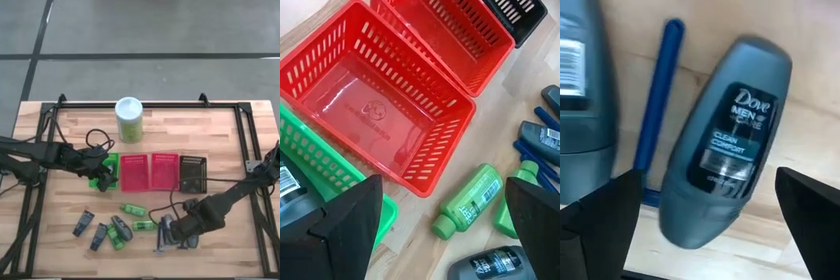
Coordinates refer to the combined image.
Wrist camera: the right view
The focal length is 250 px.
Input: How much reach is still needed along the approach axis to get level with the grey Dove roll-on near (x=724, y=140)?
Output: About 1.1 centimeters along the axis.
